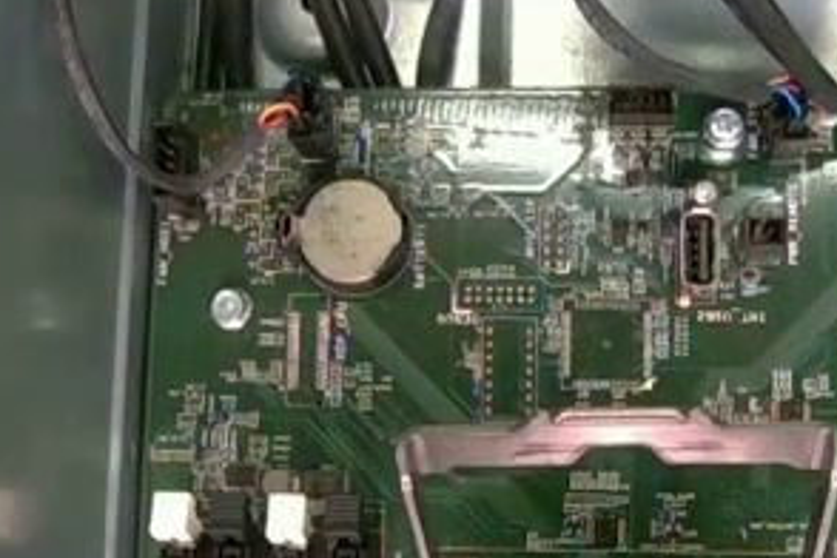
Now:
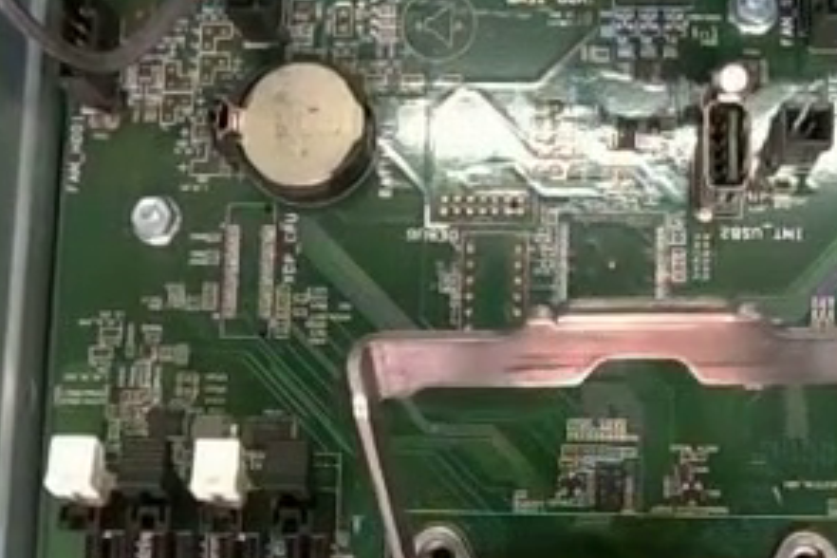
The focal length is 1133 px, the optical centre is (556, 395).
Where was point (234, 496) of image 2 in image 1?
[301, 540]
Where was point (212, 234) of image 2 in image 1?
[276, 320]
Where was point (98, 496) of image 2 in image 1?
[190, 540]
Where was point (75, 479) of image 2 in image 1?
[173, 528]
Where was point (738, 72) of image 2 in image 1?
[709, 187]
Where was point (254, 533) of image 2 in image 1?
out of view
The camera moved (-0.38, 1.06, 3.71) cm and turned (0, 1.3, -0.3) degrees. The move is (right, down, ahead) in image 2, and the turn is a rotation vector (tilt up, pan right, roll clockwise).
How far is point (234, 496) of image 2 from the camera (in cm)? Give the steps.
Match in image 1: (301, 540)
Lens distortion: small
With the camera's turn undone = (301, 540) rotated by (0, -1.3, 0.3) degrees = (273, 539)
Shift in y = 539 - 496 = 43 px
Pixels from centre = 539 - 395 = 144 px
Depth = (focal length × move down - pixels from centre × move ahead) / shift = (1133 × 1.06 - 144 × 3.71) / 43 = (1200.98 - 534.24) / 43 = 666.74 / 43 = 15.5 cm
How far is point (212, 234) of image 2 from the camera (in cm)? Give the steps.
Match in image 1: (276, 320)
Lens distortion: small
With the camera's turn undone = (276, 320) rotated by (0, -1.3, 0.3) degrees = (249, 318)
Shift in y = 318 - 234 = 84 px
Pixels from centre = 318 - 395 = -77 px
Depth = (focal length × move down - pixels from centre × move ahead) / shift = (1133 × 1.06 - (-77) × 3.71) / 84 = (1200.98 - (-285.67)) / 84 = 1486.65 / 84 = 17.7 cm
